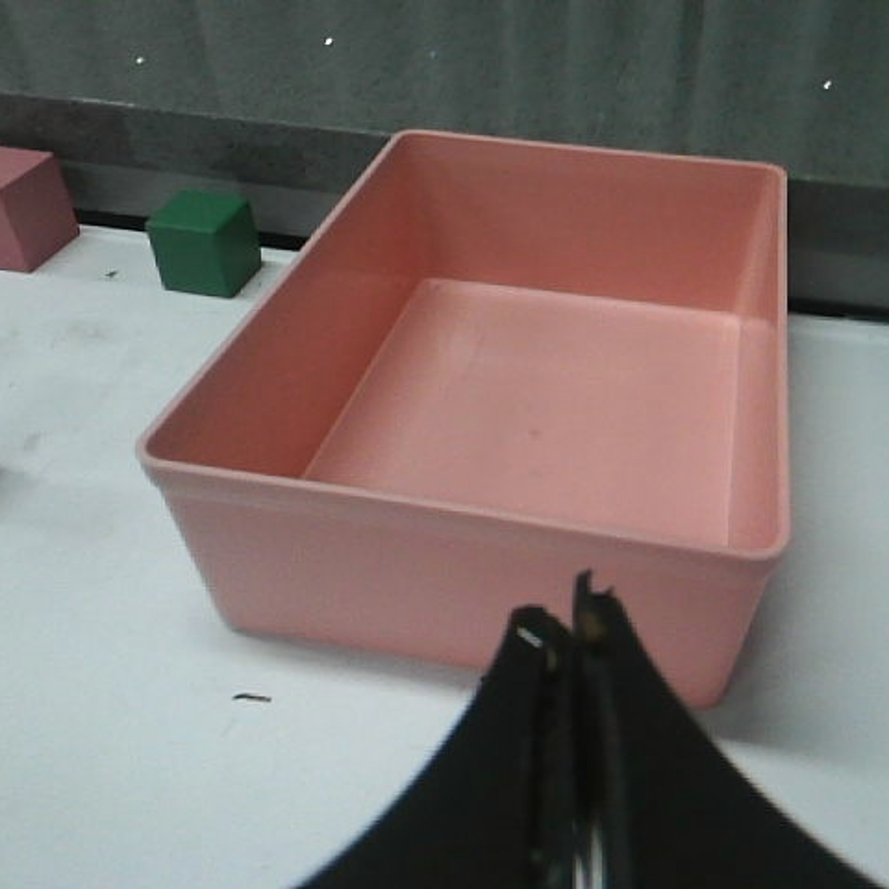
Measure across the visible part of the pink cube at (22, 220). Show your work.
True size ≈ 7.9 cm
Endpoints: (22, 150), (22, 269)
Size in the image = 269 - 150 = 119 px
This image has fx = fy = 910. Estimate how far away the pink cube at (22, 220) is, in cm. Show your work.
Distance = focal length · true size / size in the image = 910 · 7.9 / 119 = 60.4 cm
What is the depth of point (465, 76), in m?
0.656
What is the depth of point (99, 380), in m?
0.536
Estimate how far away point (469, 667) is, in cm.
39.2
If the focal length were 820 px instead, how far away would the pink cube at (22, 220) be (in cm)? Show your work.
Distance = focal length · true size / size in the image = 820 · 7.9 / 119 = 54.4 cm
